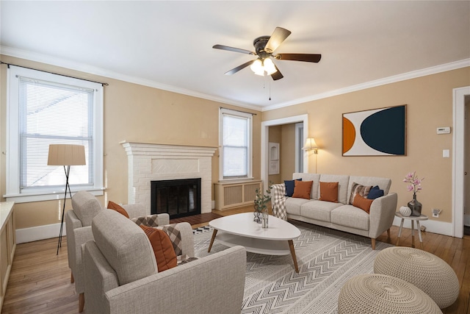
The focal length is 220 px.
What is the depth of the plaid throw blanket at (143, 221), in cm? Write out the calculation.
Edge pixels: (131, 220), (158, 218)
Actual span: about 27.3 cm
Span in pixels = sqrt((158 - 131)^2 + (220 - 218)^2) = 27 px
Distance = focal length * actual span / span in pixels = 220 * 27.3 / 27 = 222.4 cm
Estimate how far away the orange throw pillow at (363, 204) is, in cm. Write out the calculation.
Edge pixels: (353, 199), (370, 206)
Actual span: about 28.0 cm
Span in pixels = sqrt((370 - 353)^2 + (206 - 199)^2) = 18 px
Distance = focal length * actual span / span in pixels = 220 * 28.0 / 18 = 342.2 cm
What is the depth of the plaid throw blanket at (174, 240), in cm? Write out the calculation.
Edge pixels: (161, 225), (181, 255)
Actual span: about 31.0 cm
Span in pixels = sqrt((181 - 161)^2 + (255 - 225)^2) = 36 px
Distance = focal length * actual span / span in pixels = 220 * 31.0 / 36 = 189.4 cm
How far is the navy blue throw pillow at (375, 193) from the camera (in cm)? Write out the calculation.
Edge pixels: (367, 194), (384, 194)
Actual span: about 24.2 cm
Span in pixels = 384 - 367 = 17 px
Distance = focal length * actual span / span in pixels = 220 * 24.2 / 17 = 313.2 cm
